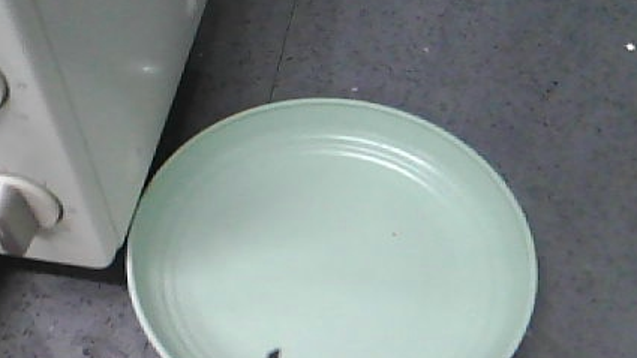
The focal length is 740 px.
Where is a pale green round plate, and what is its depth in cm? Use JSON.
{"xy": [333, 264], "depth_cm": 37.9}
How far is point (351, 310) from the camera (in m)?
0.363
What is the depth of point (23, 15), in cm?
23.0
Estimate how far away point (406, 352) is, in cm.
34.9
